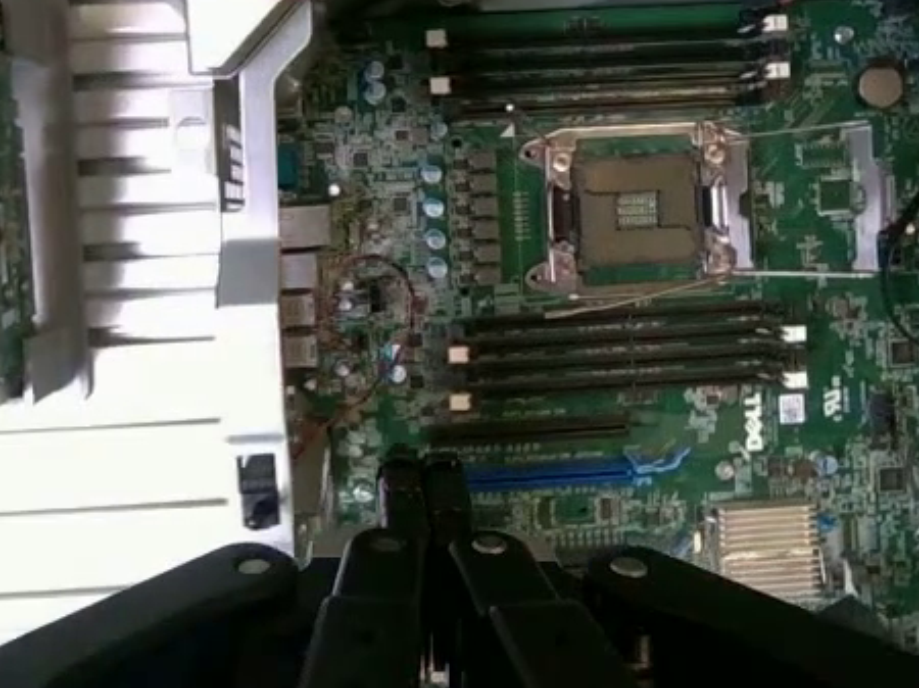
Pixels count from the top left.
Input: How far into the scene is the CPU socket seen at (642, 199), counting from the camera?
[a] 71.0 cm [b] 35.9 cm
Output: [b]
Input: How far into the scene is the board seen at (370, 143), counting from the camera?
[a] 78.7 cm [b] 35.9 cm
Output: [b]
Input: Is the CPU socket seen at (642, 199)'s width under 4 cm?
[a] Yes [b] No
Output: [b]
